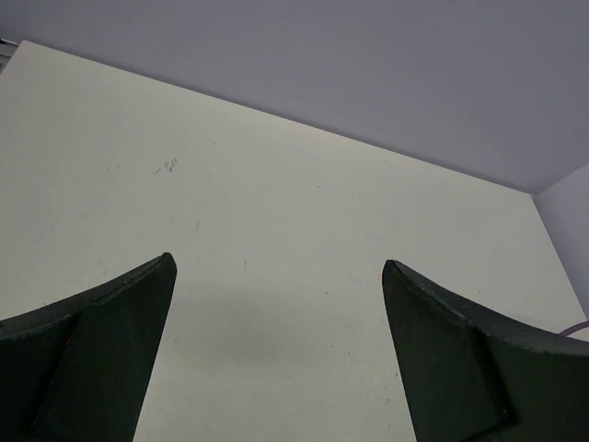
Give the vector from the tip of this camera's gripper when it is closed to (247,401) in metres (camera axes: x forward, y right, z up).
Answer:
(0.263, -0.047, -0.188)

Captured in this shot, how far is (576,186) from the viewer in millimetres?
844

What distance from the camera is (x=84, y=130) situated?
19.89 inches

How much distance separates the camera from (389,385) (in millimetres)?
492

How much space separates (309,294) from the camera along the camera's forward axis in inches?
20.27

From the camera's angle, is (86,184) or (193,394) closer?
(193,394)

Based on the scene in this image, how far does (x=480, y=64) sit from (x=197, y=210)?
0.527 m

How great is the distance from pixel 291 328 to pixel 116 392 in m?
0.391

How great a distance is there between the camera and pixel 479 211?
2.560 ft

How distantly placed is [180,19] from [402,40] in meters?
0.341

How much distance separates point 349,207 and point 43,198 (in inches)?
17.65

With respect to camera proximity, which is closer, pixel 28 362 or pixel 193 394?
pixel 28 362

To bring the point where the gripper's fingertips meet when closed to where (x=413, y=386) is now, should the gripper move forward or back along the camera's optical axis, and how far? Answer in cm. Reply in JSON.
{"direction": "back", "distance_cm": 3.6}

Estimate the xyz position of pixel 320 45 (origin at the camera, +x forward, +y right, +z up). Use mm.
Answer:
(568, 44, 282)

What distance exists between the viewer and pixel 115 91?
0.560 m

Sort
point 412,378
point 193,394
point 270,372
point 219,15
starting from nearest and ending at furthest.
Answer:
1. point 412,378
2. point 193,394
3. point 270,372
4. point 219,15

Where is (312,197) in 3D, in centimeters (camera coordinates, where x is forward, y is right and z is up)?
(61.0, 3.2, 4.4)

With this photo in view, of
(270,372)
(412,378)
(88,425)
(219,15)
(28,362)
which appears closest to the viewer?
(28,362)

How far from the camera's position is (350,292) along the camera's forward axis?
0.544m

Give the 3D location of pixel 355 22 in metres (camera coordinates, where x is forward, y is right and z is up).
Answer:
(0.538, 0.094, 0.302)

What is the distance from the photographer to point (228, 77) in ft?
2.012

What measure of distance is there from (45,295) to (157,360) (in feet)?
0.462

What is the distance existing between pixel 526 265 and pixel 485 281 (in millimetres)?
151

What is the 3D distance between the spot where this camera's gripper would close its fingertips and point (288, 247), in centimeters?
39.2

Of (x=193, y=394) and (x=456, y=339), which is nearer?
(x=456, y=339)

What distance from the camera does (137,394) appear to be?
0.116 meters

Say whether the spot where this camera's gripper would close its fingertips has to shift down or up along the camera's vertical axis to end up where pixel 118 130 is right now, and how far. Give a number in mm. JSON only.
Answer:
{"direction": "up", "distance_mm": 154}
